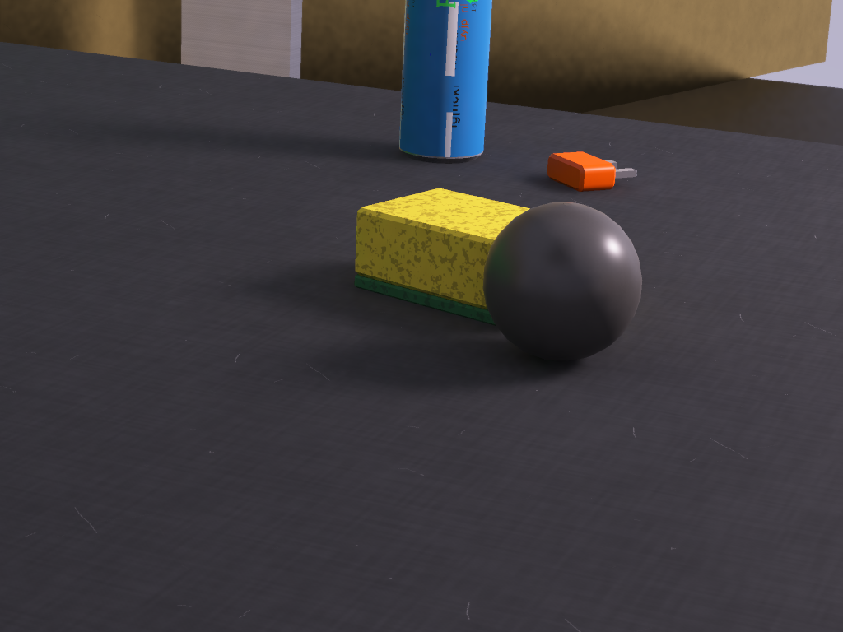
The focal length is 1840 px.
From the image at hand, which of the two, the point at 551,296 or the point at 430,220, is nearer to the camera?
the point at 551,296

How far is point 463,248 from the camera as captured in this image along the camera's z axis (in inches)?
32.37

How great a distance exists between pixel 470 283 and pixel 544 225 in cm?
8.2

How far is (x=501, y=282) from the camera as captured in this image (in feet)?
2.468

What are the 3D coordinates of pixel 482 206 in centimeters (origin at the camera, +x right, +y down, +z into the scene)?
(2.9, -5.2, 87.2)

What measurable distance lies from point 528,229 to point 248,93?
61.5 cm

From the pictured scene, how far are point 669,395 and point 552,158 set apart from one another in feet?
1.246

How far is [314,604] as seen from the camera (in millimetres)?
548

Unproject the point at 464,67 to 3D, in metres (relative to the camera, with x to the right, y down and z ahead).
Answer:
(0.026, -0.151, 1.117)

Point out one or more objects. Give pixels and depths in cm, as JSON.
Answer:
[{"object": "ball", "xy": [562, 281], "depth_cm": 74.0}]

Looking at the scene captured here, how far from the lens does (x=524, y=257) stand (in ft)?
2.447

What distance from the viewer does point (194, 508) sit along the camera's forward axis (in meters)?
0.611

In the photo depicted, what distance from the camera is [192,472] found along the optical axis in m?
0.641

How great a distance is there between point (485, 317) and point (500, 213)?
0.062 meters

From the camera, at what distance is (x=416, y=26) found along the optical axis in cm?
111.5

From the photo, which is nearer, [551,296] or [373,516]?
[373,516]

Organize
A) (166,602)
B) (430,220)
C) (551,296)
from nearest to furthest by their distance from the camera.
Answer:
(166,602) → (551,296) → (430,220)

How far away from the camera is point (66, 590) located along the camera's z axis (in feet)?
1.801
